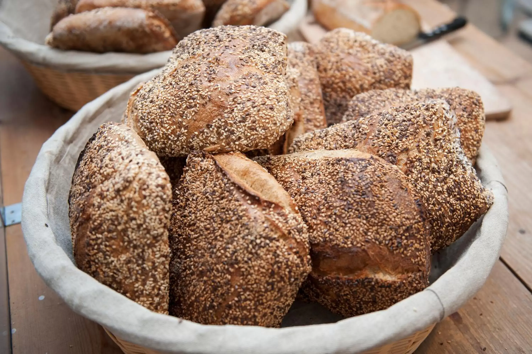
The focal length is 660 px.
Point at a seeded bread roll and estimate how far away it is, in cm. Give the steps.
Position in the image: (418, 160)
Edges: (349, 121), (487, 209)
Size in pixels = sqrt((487 - 349)^2 + (209 - 121)^2) = 164 px
Physical size ≈ 16.4 cm
Distance from the camera = focal length * physical size / size in pixels = 660 * 16.4 / 164 = 66.0 cm
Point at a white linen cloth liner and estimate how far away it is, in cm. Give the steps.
Position in the image: (238, 338)
Edges: (25, 234), (465, 301)
Size in pixels = sqrt((465 - 25)^2 + (301 - 234)^2) = 445 px
Physical size ≈ 38.8 cm
Distance from the camera = focal length * physical size / size in pixels = 660 * 38.8 / 445 = 57.5 cm
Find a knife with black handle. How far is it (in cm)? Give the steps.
Position in the image: (436, 33)
Edges: (401, 47), (466, 19)
Size in pixels = sqrt((466 - 401)^2 + (47 - 19)^2) = 71 px
Physical size ≈ 12.6 cm
Distance from the camera = focal length * physical size / size in pixels = 660 * 12.6 / 71 = 117.1 cm
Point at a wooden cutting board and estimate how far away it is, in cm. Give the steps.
Position in the image: (438, 70)
Edges: (304, 19), (510, 104)
Size in pixels = sqrt((510 - 304)^2 + (104 - 19)^2) = 223 px
Physical size ≈ 36.3 cm
Distance from the camera = focal length * physical size / size in pixels = 660 * 36.3 / 223 = 107.4 cm
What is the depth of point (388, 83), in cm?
83.2
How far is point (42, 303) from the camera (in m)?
0.731
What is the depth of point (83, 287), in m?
0.570
